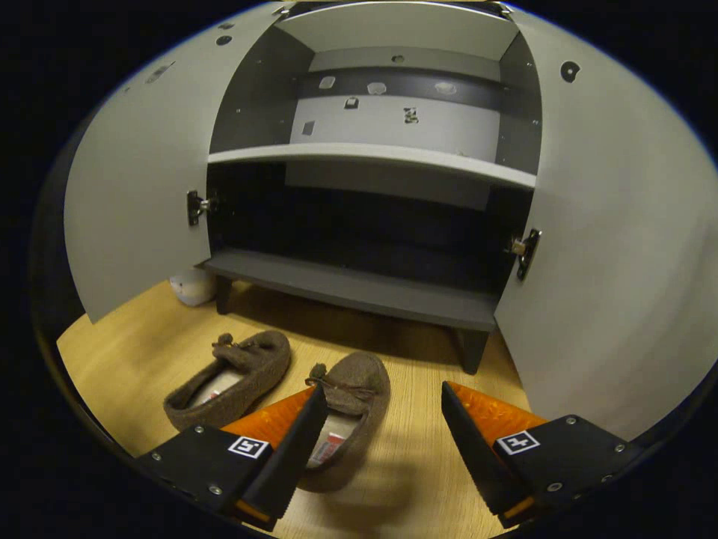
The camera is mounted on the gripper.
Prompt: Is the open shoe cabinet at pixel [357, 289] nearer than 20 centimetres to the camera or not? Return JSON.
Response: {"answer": false}

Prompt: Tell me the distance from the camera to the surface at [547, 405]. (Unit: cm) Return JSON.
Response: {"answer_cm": 10.8}

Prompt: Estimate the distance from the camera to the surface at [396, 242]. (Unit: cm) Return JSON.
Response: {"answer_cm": 53.5}

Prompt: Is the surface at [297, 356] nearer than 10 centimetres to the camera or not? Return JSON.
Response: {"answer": false}

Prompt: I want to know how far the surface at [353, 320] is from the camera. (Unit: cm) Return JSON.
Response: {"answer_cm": 45.2}

